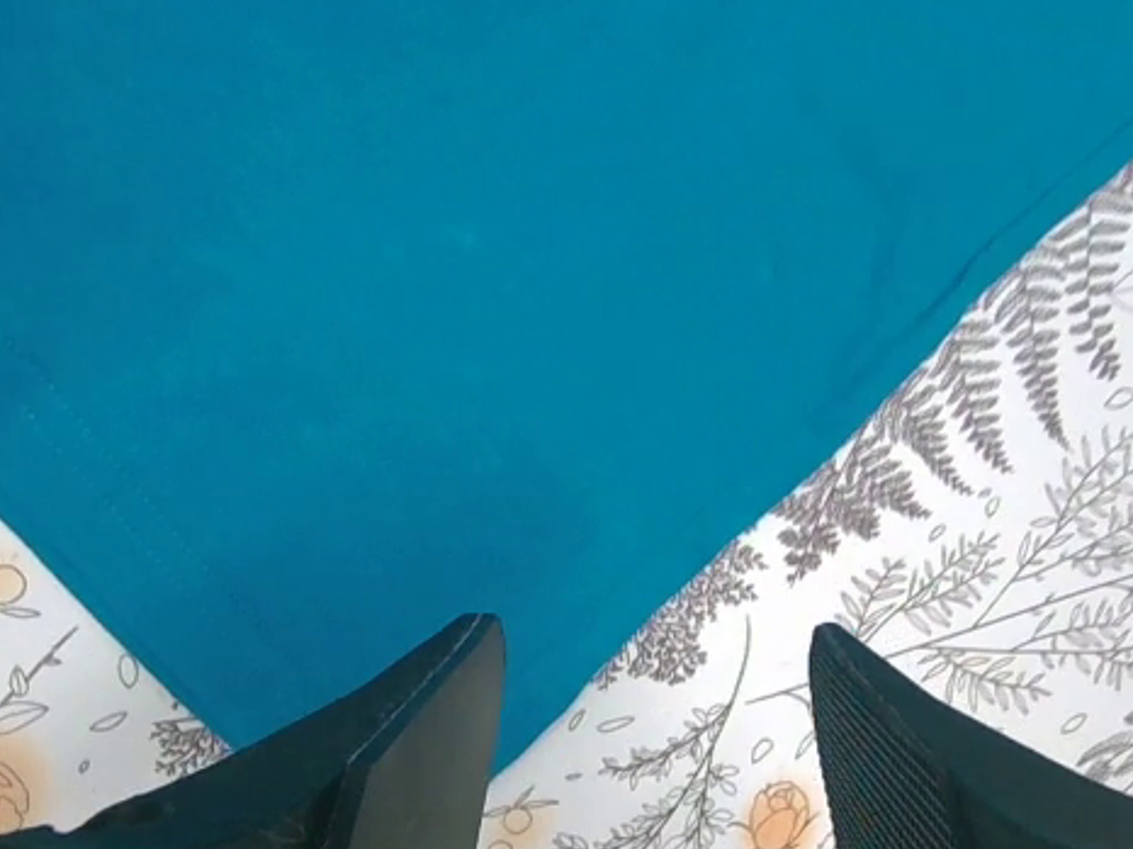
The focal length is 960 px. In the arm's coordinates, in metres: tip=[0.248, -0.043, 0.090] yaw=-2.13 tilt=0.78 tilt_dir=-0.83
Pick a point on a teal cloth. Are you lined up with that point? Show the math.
Teal cloth: at (370, 285)
Going straight down, the gripper lands at: (569, 558)
Gap right in the image ≈ -0.043 m
Gap up in the image ≈ 0.061 m
Image right, in the arm's axes = (cos(yaw), sin(yaw)) = (cos(-2.13), sin(-2.13)) = (-0.531, -0.848)
Image up, in the arm's axes = (-sin(yaw), cos(yaw)) = (0.848, -0.531)
Move = gap right × image right + gap up × image up = -0.043 × (-0.531, -0.848) + 0.061 × (0.848, -0.531) = (0.075, 0.004) m
New position = tip + move = (0.248, -0.043) + (0.075, 0.004) = (0.323, -0.039) m
Distance to move = √(0.075² + 0.004²) = 0.075 m
Lined up (within 0.02 m)? 0.075 ≥ 0.02, so no
